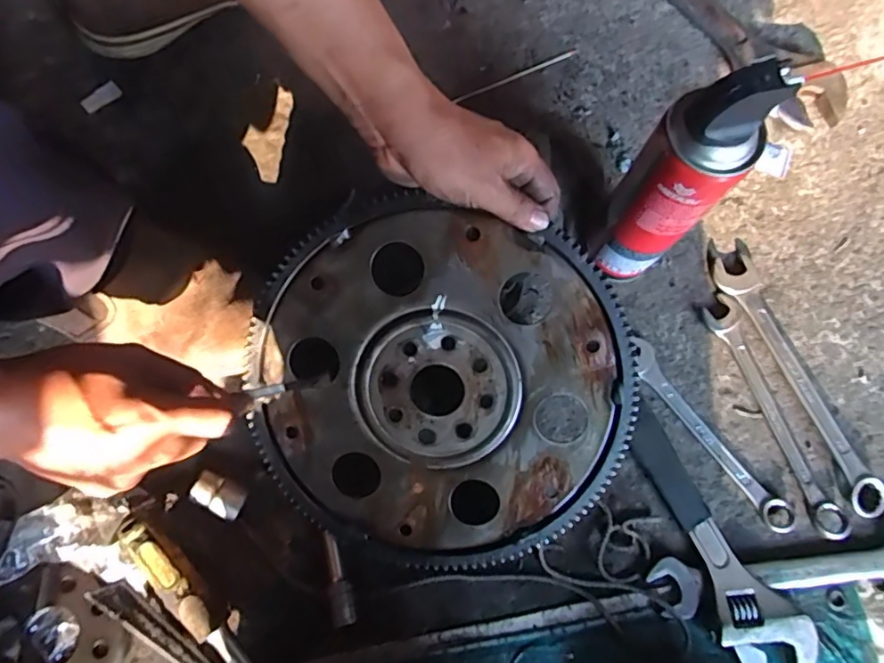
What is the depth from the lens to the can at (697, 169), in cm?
42.2
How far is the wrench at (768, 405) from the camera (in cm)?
50.5
